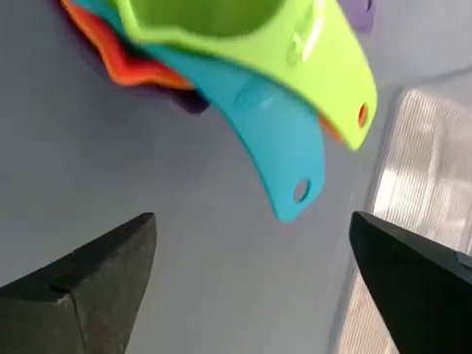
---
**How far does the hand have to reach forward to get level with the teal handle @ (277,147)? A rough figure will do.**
10 mm.

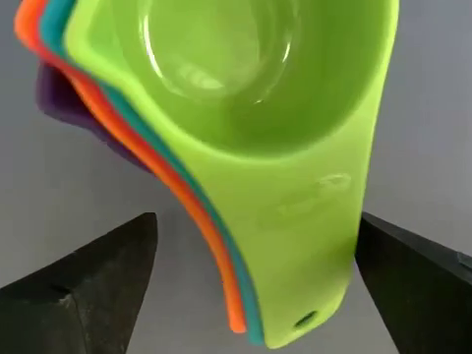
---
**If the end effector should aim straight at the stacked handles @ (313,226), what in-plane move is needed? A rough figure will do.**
11 mm right, 16 mm up.

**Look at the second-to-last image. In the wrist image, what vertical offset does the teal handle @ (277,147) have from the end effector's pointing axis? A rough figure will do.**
27 mm up.

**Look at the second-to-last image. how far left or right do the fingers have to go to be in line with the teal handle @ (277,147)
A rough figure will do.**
6 mm right.

